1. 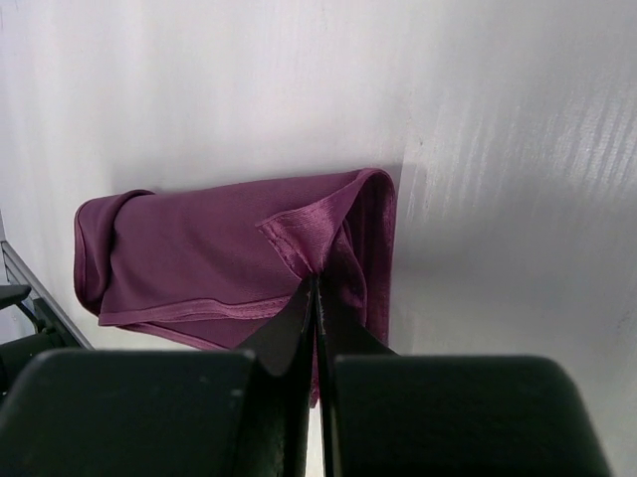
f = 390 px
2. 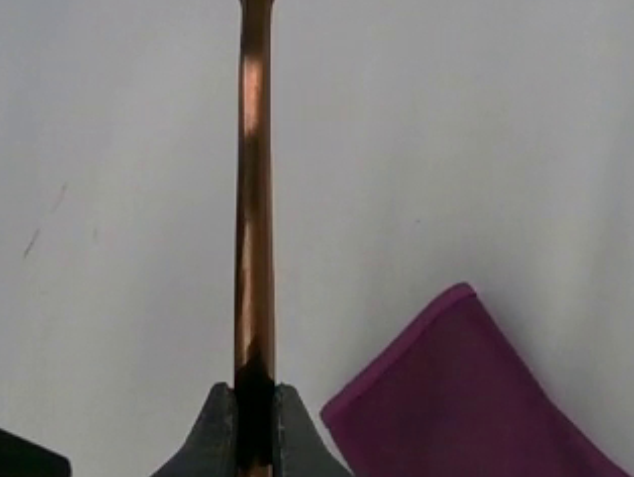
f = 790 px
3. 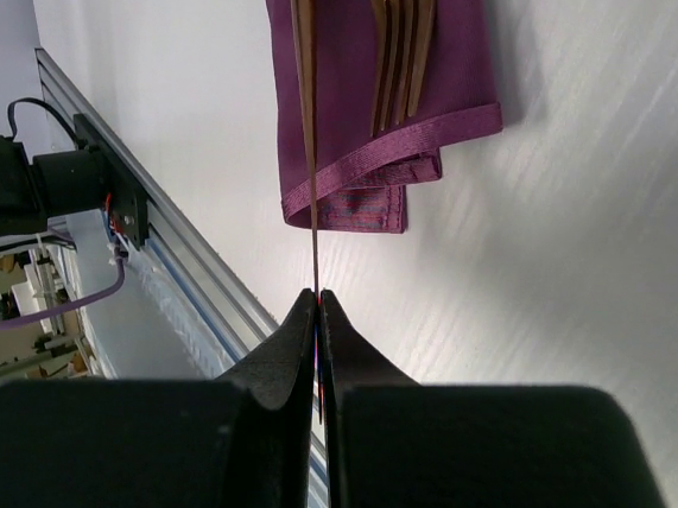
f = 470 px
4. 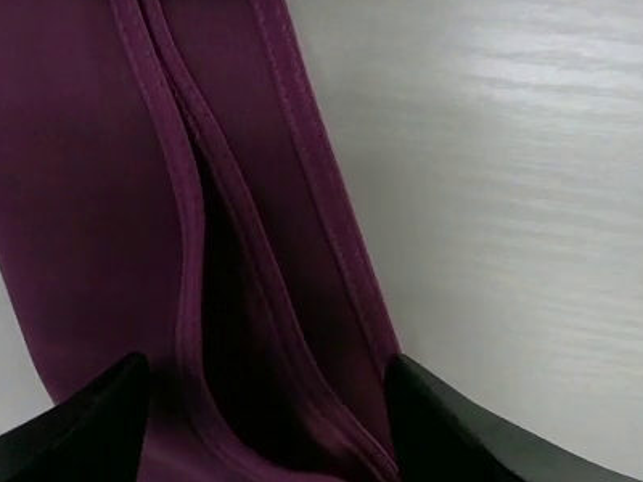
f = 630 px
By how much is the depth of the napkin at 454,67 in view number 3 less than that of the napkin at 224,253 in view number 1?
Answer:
5.6cm
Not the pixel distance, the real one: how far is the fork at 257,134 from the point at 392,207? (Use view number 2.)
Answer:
30.6cm
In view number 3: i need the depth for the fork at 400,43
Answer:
13.5cm
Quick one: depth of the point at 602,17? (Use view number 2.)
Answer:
41.1cm
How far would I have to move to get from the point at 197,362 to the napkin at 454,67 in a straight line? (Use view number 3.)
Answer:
36.2cm
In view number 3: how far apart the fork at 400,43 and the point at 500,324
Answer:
9.6cm
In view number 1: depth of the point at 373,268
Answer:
14.5cm
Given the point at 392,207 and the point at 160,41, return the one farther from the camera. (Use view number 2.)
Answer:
The point at 160,41
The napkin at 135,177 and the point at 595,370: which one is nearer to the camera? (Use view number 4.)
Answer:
The napkin at 135,177
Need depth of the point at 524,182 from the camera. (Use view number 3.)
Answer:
13.8cm
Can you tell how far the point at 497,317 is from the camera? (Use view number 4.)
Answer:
17.6cm
